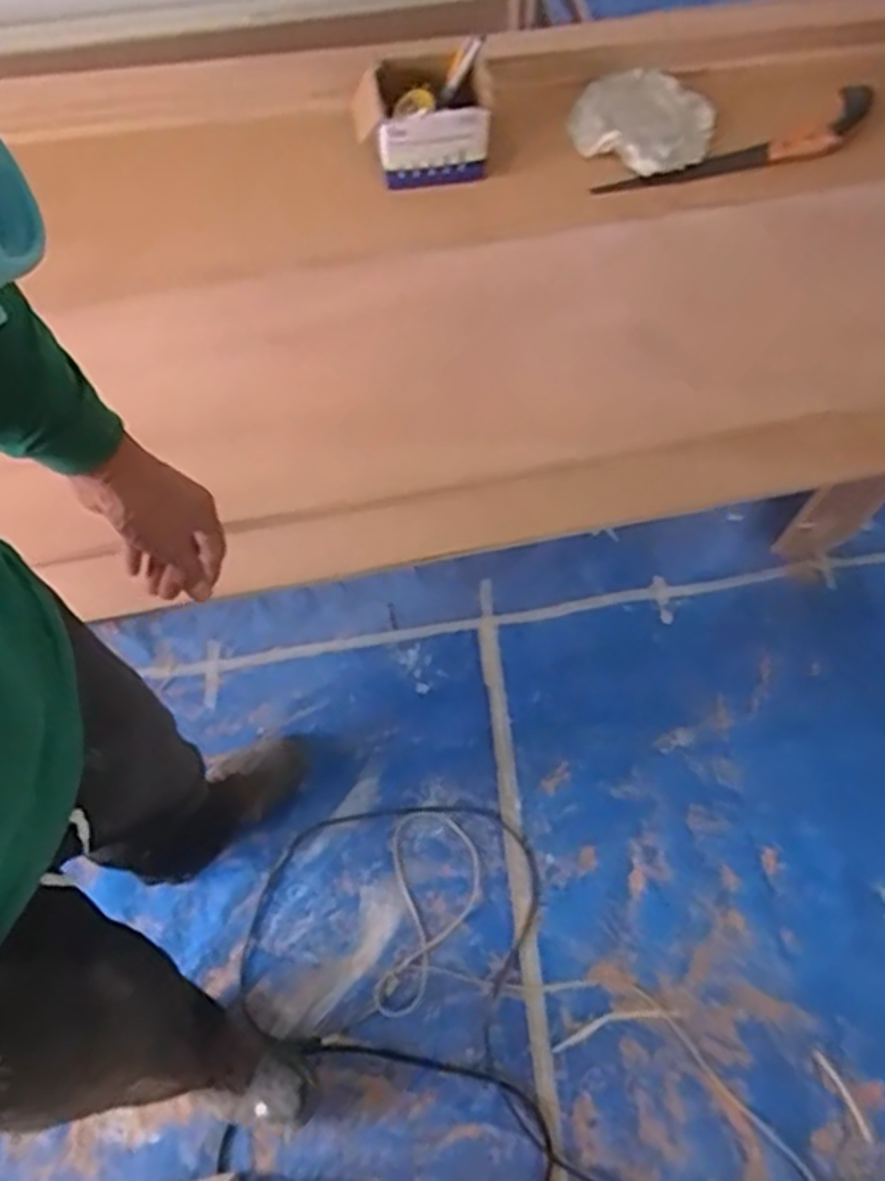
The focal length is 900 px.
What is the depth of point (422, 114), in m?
1.012
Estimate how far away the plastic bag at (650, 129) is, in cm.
111.4
